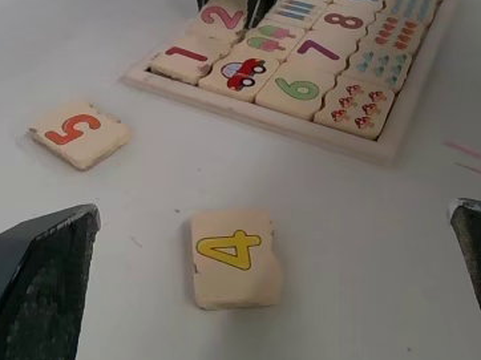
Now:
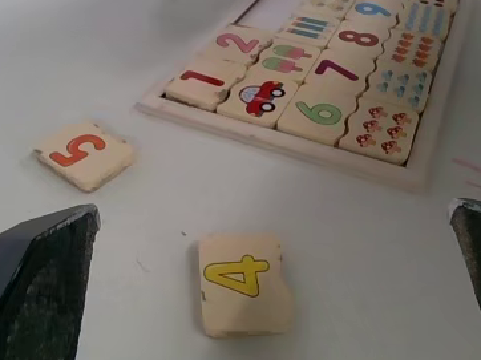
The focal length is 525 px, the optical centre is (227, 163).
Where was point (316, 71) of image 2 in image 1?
[299, 50]
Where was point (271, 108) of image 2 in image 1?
[251, 83]
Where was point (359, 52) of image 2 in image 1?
[343, 34]
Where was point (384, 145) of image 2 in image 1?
[358, 120]
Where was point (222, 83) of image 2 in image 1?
[206, 58]
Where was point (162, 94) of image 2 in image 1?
[147, 69]
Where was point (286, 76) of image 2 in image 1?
[269, 54]
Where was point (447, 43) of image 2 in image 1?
[431, 27]
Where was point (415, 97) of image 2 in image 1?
[393, 77]
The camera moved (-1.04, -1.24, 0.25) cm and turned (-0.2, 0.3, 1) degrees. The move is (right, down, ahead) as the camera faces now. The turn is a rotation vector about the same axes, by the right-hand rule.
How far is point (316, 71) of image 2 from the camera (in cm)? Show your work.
In image 1: (299, 50)
Lens distortion: small
Without the rotation = (299, 50) rotated by (0.2, -0.3, -1) degrees = (294, 47)
Parallax in y = 47 - 71 = -24 px
Pixels from centre = 47 - 163 = -116 px
Depth = (focal length * move down - pixels from centre * move ahead) / parallax = (525 * (-1.24) - (-116) * 0.25) / (-24) = (-651 - (-29)) / (-24) = -622 / (-24) = 25.9 cm
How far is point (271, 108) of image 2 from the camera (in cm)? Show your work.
In image 1: (251, 83)
Lens distortion: small
Without the rotation = (251, 83) rotated by (0.2, -0.3, -1) degrees = (247, 81)
Parallax in y = 81 - 108 = -27 px
Pixels from centre = 81 - 163 = -82 px
Depth = (focal length * move down - pixels from centre * move ahead) / parallax = (525 * (-1.24) - (-82) * 0.25) / (-27) = (-651 - (-20.5)) / (-27) = -630.5 / (-27) = 23.4 cm
